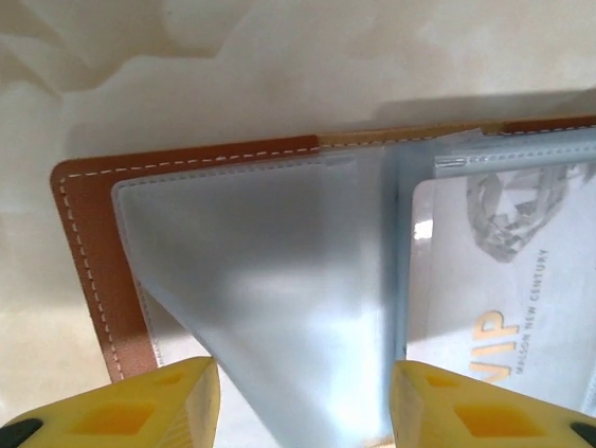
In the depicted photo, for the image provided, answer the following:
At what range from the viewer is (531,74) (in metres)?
0.094

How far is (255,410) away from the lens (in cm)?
11.9

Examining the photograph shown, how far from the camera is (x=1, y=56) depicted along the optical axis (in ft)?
0.279

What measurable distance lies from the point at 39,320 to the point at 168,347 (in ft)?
0.115

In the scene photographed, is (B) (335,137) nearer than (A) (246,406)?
Yes

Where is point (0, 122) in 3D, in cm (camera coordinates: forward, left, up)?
(9.0, 6.5, 2.2)

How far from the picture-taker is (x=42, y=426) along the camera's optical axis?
0.063 metres

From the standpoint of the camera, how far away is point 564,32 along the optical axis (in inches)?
3.58

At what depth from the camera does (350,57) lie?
90mm

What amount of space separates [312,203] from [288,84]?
27 mm

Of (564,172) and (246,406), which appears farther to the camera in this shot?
(246,406)

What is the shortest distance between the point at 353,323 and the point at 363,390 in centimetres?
2.4

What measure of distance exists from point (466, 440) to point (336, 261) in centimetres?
5.1

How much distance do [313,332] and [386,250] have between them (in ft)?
0.095

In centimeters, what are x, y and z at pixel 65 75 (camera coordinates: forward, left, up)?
(8.7, 4.9, 3.1)

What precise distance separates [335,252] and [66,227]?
0.215 feet

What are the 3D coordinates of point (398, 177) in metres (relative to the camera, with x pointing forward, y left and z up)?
(0.094, -0.023, 0.011)

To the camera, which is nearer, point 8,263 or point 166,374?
point 166,374

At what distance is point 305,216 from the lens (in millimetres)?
98

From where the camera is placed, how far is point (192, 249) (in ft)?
0.329

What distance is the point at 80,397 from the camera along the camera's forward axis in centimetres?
7.1
